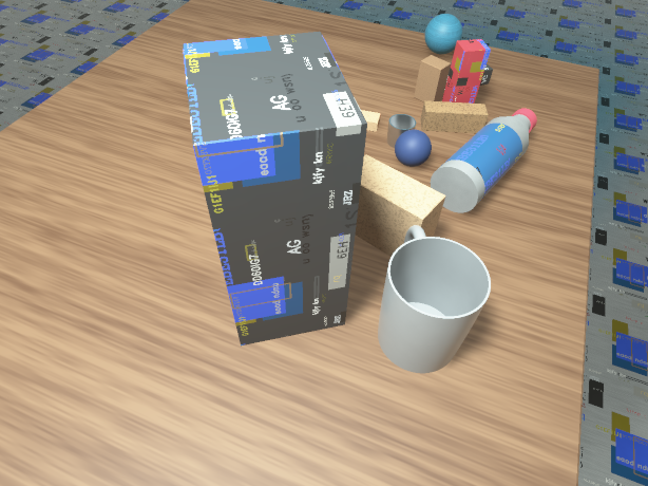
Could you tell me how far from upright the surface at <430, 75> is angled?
around 0°
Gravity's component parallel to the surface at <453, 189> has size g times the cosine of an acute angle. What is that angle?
around 0°
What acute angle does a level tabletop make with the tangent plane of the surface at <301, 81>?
around 0°
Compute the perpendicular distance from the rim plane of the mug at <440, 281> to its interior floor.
around 8.6 cm
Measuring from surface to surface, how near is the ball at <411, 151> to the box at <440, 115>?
around 4.8 cm
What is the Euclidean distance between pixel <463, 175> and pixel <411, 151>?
around 8.0 cm
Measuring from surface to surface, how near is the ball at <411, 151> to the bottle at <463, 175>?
around 2.7 cm
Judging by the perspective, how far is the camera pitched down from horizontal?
around 49°
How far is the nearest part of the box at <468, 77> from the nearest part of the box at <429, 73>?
around 0.9 cm
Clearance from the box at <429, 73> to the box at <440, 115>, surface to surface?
around 3.3 cm
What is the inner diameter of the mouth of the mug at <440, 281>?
around 7.1 cm
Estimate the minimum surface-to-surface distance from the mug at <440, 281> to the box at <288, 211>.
around 2.7 cm
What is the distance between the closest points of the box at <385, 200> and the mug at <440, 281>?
around 0.5 cm
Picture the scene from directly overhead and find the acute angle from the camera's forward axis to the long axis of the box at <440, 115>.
around 88°
